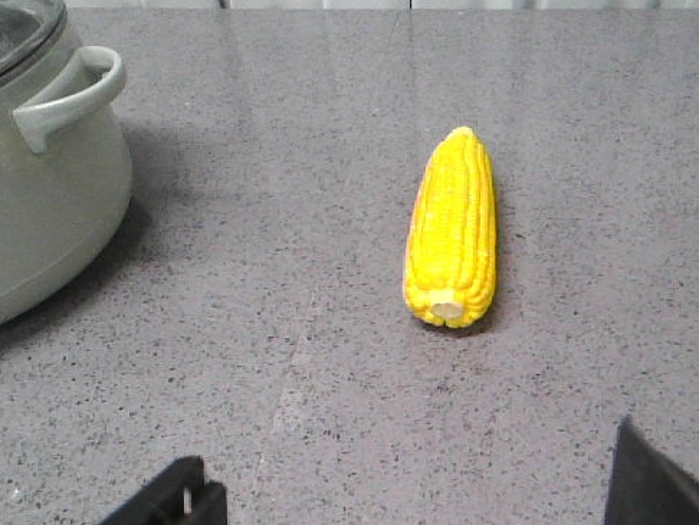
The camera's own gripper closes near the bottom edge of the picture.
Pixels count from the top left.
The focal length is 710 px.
Q1. how much up/down does the arm need to go, in the gripper's frame, to face the pot side handle at column 49, row 110 straight on
(in metres)
A1. up by 0.04 m

Q2. how far r the fingers from the corn at column 449, row 282
(in metres)
A2. 0.26 m

Q3. left or right for the pot side handle at column 49, row 110
A3. left

Q4. What advance is still needed to bring the fingertips level with the pot side handle at column 49, row 110? (in metres)
A4. 0.27 m

